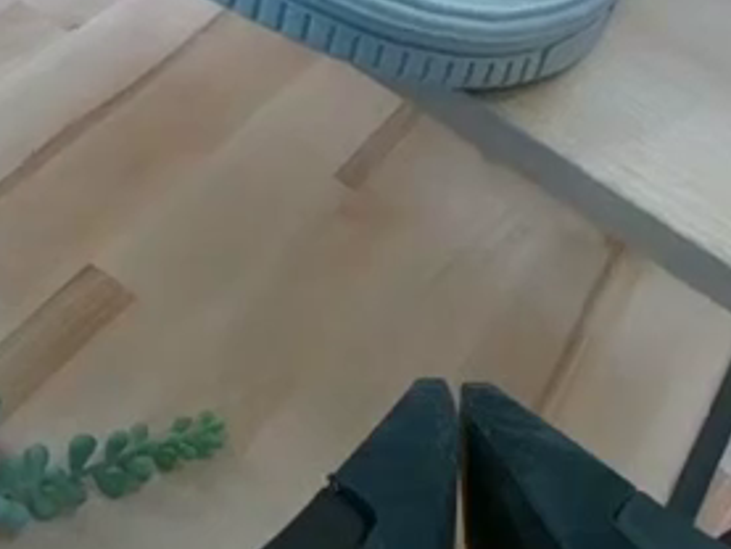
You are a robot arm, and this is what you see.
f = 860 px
Operator: Of the spot at pixel [537, 304] and the spot at pixel [481, 523], is the latter farther from the camera? Return a boolean.
Robot: false
Operator: does the camera sit more than 4.6 in from the spot at pixel [492, 128]
Return a boolean.
Robot: true
Operator: What's the distance to the spot at pixel [568, 228] from the camera position in inches? Round it. Reply in plain English.
Robot: From where the picture was taken, the spot at pixel [568, 228] is about 14 in away.
Operator: How much distance lies between the spot at pixel [568, 228] and the spot at pixel [402, 360], point to point in inches? Round it. Reply in plain English.
Robot: The spot at pixel [402, 360] lies at a distance from the spot at pixel [568, 228] of about 4 in.
Operator: Is it the case that the spot at pixel [193, 56] lies farther from the camera than the spot at pixel [537, 457]? Return a boolean.
Robot: true
Operator: The spot at pixel [402, 360] is how far from the camera in inches? Round it. Reply in plain English.
Robot: The distance from the camera to the spot at pixel [402, 360] is 12 in.
